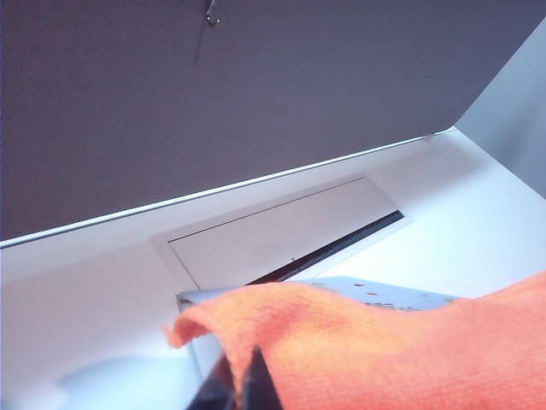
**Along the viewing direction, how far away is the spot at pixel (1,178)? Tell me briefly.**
0.262 m from the camera.

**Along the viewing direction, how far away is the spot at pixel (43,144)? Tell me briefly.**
0.264 m from the camera.

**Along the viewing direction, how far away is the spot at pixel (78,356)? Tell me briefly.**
0.287 m from the camera.

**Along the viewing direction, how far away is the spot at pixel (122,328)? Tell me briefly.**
0.314 m from the camera.

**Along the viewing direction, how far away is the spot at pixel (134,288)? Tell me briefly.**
0.343 m from the camera.

